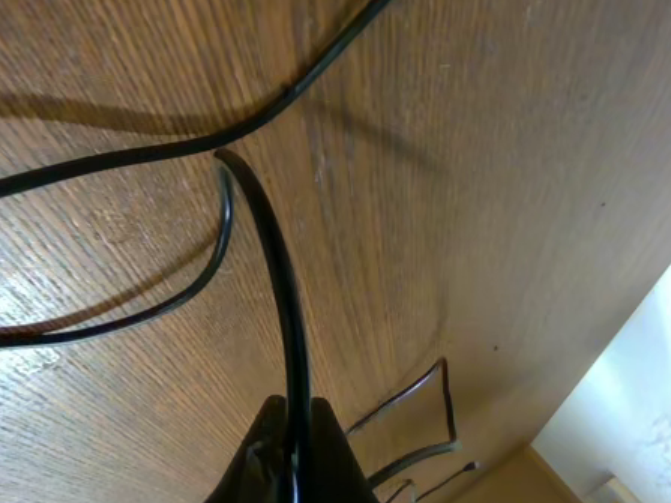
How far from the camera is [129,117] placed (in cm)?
10.5

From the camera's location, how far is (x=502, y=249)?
0.893 feet

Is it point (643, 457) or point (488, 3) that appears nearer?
point (488, 3)

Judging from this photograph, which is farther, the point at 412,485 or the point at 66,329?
the point at 412,485

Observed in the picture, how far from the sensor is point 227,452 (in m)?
0.253

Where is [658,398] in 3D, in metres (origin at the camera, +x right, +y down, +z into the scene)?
(0.472, 0.216, 0.737)

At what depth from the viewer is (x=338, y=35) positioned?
12.0cm

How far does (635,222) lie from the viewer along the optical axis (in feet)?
1.264

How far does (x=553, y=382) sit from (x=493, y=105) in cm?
62.7

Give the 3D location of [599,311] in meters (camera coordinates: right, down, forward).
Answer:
(0.284, 0.065, 0.541)

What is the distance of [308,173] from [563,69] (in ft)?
0.367

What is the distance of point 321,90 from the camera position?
0.424 feet

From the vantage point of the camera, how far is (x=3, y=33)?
0.082 m

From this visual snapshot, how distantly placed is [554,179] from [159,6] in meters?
0.211

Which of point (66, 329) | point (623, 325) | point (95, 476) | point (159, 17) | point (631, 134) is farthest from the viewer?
point (623, 325)

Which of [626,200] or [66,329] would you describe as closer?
[66,329]

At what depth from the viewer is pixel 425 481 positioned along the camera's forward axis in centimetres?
68.2

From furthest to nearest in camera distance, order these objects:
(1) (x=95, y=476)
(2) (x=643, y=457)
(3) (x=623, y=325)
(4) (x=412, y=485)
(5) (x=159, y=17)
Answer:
(2) (x=643, y=457) → (3) (x=623, y=325) → (4) (x=412, y=485) → (1) (x=95, y=476) → (5) (x=159, y=17)

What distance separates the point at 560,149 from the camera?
230mm

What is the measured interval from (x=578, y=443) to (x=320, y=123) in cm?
109.6

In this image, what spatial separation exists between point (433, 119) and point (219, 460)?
0.202 m

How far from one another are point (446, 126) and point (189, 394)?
5.59 inches

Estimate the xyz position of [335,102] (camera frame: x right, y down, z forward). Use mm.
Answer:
(0, -41, 135)
